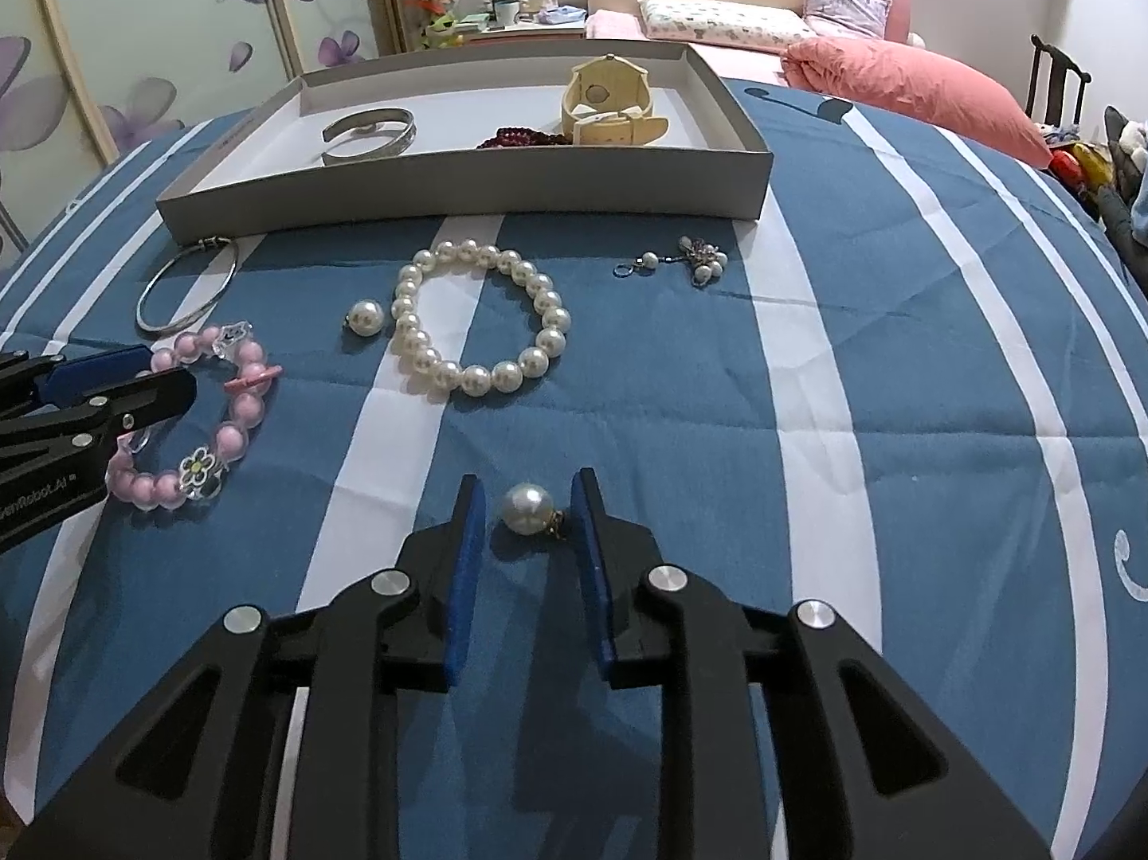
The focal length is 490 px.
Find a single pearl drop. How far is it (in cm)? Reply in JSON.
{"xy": [527, 507], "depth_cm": 11.8}
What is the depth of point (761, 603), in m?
0.103
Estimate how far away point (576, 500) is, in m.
0.113
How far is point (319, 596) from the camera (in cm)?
11.4
